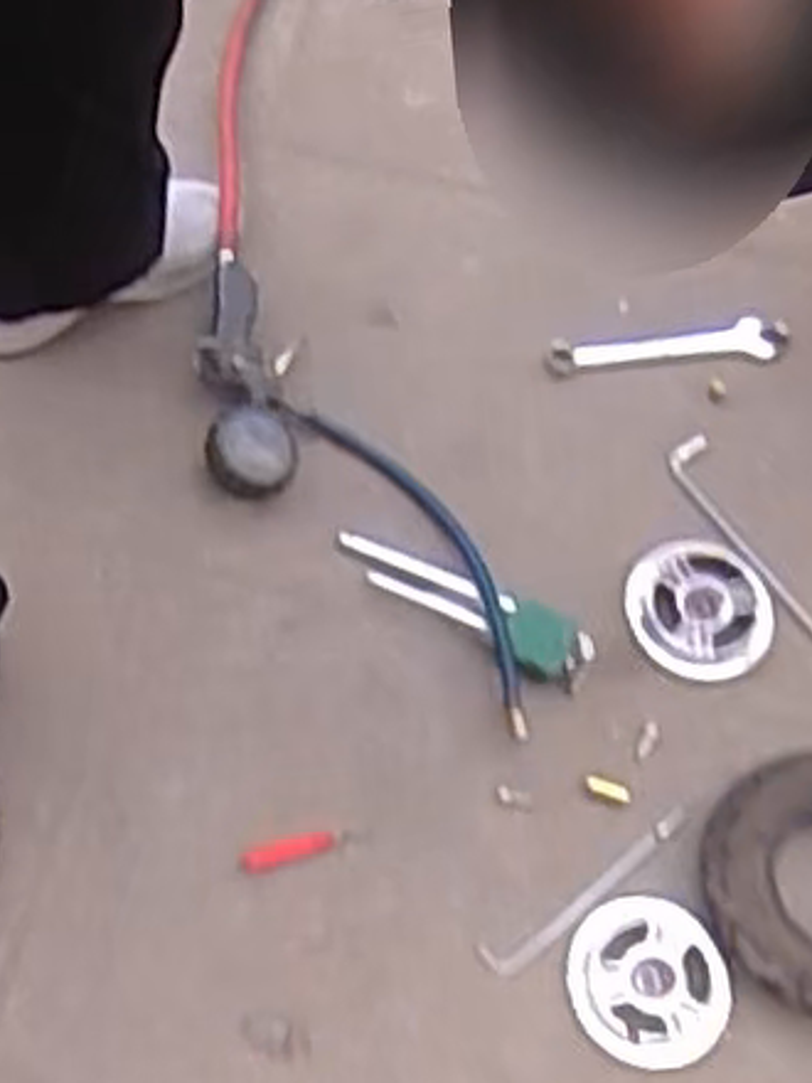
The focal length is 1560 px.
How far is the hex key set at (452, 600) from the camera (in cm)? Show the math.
Edges: (340, 530), (582, 671)
True span ≈ 21.3 cm
Span in pixels = √((582 - 340)² + (671 - 530)²) = 280 px
Depth = focal length · true span / span in pixels = 1560 · 21.3 / 280 = 118.7 cm
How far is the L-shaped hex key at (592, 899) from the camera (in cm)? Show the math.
Edges: (481, 963), (687, 818)
True span ≈ 18.0 cm
Span in pixels = √((687 - 481)² + (963 - 818)²) = 252 px
Depth = focal length · true span / span in pixels = 1560 · 18.0 / 252 = 111.4 cm
